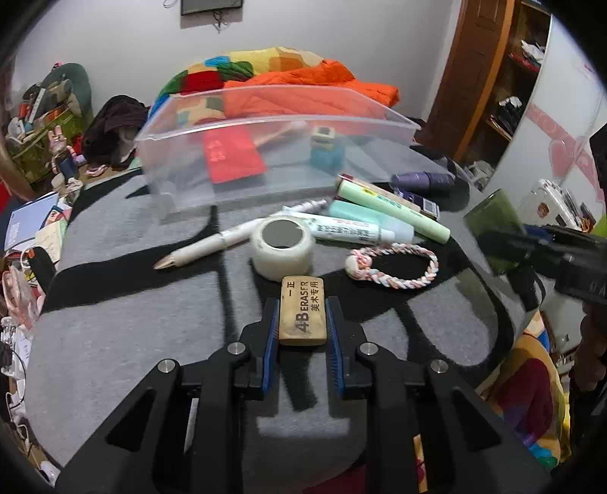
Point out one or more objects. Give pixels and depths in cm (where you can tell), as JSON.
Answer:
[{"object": "clear bin", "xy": [228, 129]}, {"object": "red envelope", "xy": [231, 156], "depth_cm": 16.8}, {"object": "grey blanket", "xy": [114, 334], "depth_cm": 10.5}, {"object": "eraser", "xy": [302, 310], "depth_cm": 11.7}, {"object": "small blue cube", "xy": [325, 153], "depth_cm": 19.5}, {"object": "tape roll", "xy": [283, 247], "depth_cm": 13.6}]

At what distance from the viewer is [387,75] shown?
1590 millimetres

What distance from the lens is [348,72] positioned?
607mm

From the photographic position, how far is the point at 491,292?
0.500 ft

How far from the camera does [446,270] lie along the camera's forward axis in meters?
0.165

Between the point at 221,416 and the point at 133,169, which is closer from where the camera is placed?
the point at 221,416

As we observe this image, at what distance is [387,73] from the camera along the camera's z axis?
1569 mm

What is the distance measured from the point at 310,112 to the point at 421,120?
2.514 metres

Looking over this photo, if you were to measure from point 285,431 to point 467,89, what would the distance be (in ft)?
7.999

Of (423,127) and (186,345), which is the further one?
(423,127)

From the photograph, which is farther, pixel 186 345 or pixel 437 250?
pixel 437 250

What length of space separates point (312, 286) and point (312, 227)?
0.174ft

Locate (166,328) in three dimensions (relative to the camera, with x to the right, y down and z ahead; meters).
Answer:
(-0.083, 0.050, 0.116)

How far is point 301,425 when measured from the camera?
89 mm

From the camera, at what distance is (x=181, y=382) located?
0.203 ft

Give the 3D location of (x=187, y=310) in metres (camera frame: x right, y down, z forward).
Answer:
(-0.071, 0.040, 0.127)

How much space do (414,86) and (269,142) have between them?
243.3cm

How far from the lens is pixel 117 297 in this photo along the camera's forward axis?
12.2 centimetres
